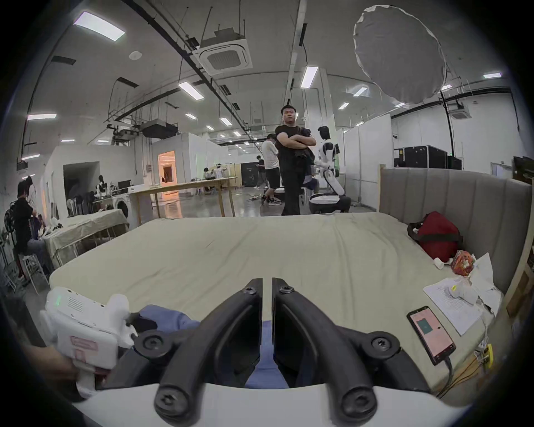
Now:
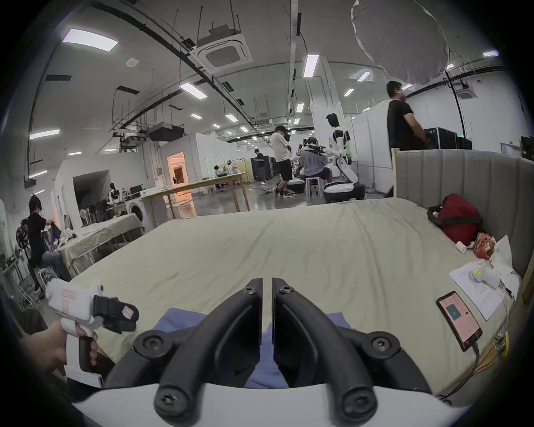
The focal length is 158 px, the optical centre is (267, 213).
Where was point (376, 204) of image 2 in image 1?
[358, 218]
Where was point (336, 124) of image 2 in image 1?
[327, 137]
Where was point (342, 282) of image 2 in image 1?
[315, 290]
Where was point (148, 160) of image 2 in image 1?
[138, 155]
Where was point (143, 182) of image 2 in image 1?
[132, 178]
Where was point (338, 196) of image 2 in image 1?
[324, 207]
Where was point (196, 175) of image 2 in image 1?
[185, 175]
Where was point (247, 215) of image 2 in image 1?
[233, 219]
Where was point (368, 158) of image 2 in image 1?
[356, 172]
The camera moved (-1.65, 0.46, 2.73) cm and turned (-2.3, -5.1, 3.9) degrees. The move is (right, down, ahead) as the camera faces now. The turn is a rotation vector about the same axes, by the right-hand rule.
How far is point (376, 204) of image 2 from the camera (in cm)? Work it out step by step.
Match in image 1: (358, 218)
Lens distortion: too large to triangulate
Depth ≈ 87.8 cm
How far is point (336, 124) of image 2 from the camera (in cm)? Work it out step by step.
Match in image 1: (327, 137)
Lens distortion: too large to triangulate
Depth ≈ 217.5 cm
